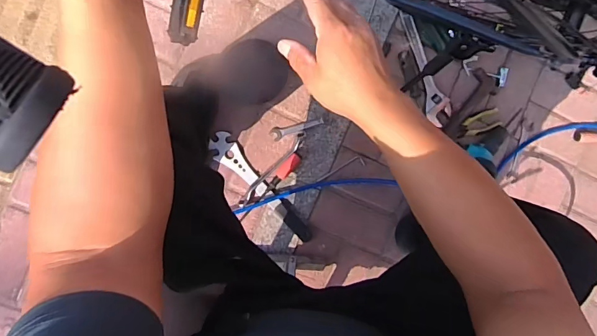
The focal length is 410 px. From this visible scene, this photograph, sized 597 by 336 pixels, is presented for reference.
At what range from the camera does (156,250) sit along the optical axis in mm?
356

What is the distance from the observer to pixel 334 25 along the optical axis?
1.265 ft

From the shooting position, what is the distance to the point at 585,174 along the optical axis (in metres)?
1.035

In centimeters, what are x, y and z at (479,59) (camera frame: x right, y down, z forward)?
(42.9, -25.8, 96.4)

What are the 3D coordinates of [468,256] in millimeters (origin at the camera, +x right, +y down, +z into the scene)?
(161, 84, 385)

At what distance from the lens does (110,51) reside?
300 mm

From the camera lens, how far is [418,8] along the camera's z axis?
67.3 cm

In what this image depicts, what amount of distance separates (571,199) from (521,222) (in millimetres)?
808

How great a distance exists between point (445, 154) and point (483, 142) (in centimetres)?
63.4

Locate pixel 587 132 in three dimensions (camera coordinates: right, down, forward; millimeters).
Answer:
(726, -88, 1022)

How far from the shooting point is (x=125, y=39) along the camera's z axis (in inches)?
12.03

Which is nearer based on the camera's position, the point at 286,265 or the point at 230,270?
the point at 230,270

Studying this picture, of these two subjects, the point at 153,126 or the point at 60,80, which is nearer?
the point at 60,80

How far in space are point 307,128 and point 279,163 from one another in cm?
10.1

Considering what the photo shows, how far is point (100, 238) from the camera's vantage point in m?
0.323

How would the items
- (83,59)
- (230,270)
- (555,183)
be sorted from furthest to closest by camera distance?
(555,183)
(230,270)
(83,59)

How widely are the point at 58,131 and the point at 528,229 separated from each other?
41.1 centimetres

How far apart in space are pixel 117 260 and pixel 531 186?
99.7 cm

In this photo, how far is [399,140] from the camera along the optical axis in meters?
0.401

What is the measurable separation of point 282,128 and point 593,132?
2.577 ft

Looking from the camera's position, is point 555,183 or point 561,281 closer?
point 561,281

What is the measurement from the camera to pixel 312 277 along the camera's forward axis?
0.957 m

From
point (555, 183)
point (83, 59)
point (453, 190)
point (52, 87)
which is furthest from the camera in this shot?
point (555, 183)
